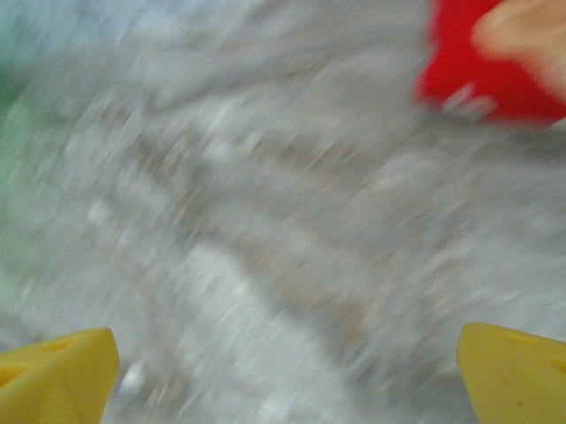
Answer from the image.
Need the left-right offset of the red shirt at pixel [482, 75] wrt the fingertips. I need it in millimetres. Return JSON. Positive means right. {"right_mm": 129}
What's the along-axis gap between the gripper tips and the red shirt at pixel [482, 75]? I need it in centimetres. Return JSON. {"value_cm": 17.0}
